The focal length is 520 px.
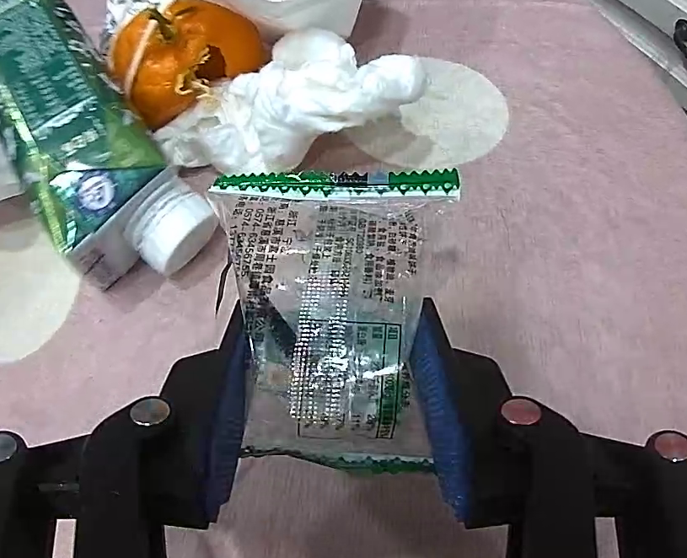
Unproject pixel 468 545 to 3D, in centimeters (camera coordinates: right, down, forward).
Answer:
(3.2, 7.2, 12.2)

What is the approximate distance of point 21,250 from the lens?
189 millimetres

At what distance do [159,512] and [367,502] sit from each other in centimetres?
7.6

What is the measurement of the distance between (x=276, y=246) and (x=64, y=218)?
66 mm

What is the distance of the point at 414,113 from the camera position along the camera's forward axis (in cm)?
20.1

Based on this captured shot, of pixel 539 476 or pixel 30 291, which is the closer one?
pixel 539 476

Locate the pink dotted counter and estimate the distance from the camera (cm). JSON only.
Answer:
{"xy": [572, 250], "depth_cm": 16.2}

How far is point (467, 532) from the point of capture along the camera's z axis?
12.4 centimetres

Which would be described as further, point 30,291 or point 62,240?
point 30,291

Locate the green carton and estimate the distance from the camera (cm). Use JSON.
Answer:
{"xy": [54, 103], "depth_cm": 13.9}

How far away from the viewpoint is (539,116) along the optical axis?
193 millimetres

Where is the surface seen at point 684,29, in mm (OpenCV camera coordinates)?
(275, -184, 311)

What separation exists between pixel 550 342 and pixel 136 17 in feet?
0.614

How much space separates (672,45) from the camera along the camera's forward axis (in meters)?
0.338

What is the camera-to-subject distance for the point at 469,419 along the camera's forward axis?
0.081 meters

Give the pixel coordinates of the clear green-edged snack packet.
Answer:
[336,284]

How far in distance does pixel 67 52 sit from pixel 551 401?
0.188m

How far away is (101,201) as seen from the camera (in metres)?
0.137

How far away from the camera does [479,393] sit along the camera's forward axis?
3.46 inches

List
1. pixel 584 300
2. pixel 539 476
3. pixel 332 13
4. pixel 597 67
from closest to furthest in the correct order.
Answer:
1. pixel 539 476
2. pixel 584 300
3. pixel 332 13
4. pixel 597 67
